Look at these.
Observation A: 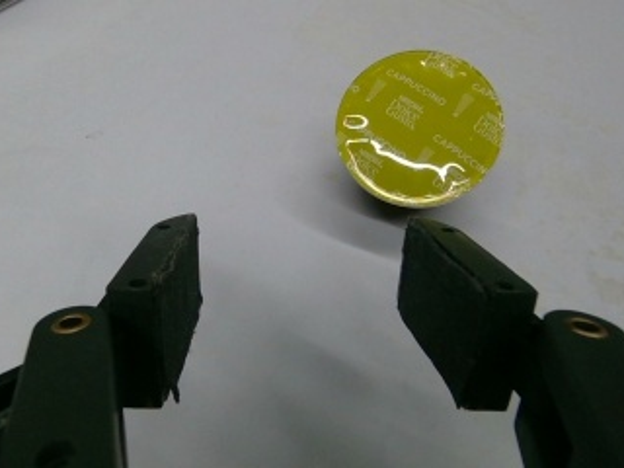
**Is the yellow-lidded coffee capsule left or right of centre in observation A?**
right

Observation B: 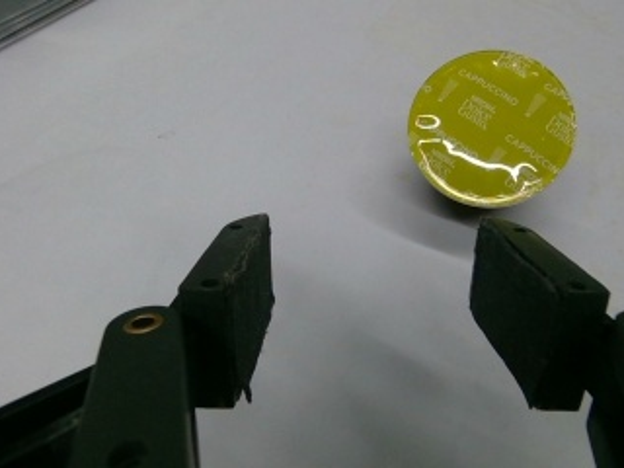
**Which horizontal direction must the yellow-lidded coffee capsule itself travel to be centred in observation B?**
left

